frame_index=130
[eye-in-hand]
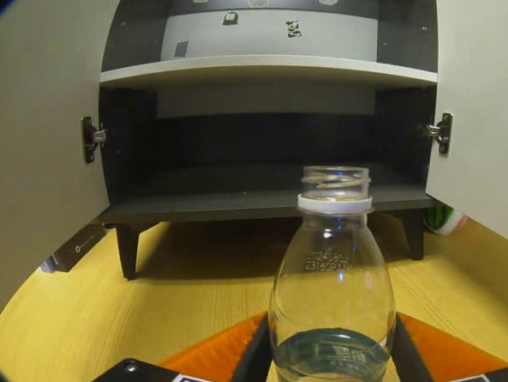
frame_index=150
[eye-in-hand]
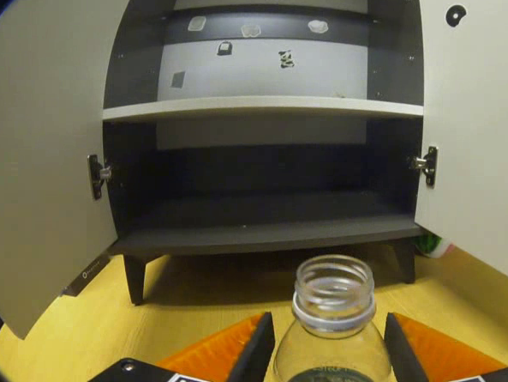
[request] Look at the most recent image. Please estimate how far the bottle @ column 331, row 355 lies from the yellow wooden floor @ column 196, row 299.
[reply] 35.4 cm
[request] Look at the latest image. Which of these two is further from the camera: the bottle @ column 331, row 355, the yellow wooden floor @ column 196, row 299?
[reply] the yellow wooden floor
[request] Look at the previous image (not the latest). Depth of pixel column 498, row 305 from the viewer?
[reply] 22.1 cm
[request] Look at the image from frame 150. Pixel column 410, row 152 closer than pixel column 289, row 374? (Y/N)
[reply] N
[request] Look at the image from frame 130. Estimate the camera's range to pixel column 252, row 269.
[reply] 39.5 cm
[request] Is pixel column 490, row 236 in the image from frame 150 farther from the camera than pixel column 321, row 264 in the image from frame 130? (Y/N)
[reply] Y
